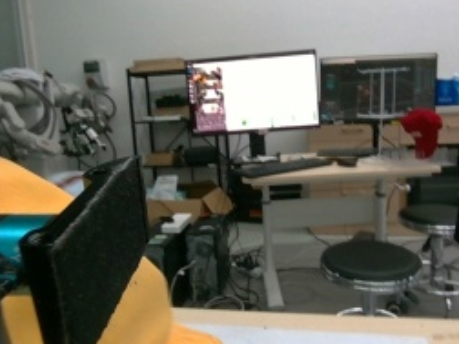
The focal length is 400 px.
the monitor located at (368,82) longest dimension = 0.53 metres.
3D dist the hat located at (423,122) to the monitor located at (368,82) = 0.39 metres.
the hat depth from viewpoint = 1.58 metres.
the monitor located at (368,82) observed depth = 1.87 metres.
